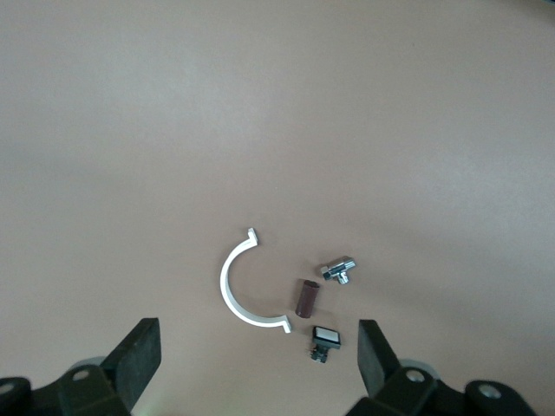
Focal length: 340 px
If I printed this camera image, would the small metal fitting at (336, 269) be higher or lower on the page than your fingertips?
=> higher
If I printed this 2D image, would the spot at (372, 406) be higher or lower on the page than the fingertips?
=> lower
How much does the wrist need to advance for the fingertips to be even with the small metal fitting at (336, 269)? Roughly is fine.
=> 42 cm
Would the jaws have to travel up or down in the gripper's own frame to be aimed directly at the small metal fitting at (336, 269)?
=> down
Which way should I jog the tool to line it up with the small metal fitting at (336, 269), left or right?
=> right
